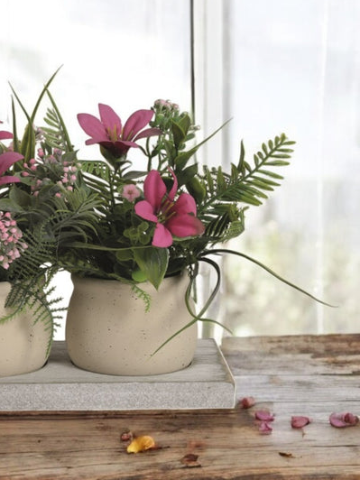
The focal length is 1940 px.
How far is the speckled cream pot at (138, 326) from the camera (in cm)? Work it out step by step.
Endpoints: (64, 330), (198, 330)
Physical span ≈ 10.6 cm
Apparent span = 198 - 64 = 134 px
Distance = focal length * physical span / apparent span = 1940 * 10.6 / 134 = 153.5 cm
